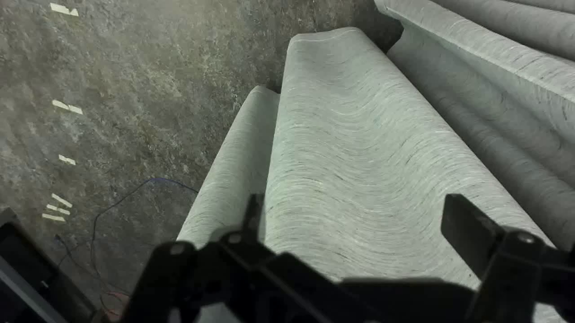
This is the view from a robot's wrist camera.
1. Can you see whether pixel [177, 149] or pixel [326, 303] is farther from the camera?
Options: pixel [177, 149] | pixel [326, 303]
pixel [177, 149]
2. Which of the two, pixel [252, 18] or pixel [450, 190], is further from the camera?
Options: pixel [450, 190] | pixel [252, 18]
pixel [252, 18]
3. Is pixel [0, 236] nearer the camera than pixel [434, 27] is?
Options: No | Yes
No
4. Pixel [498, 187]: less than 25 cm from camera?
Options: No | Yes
No
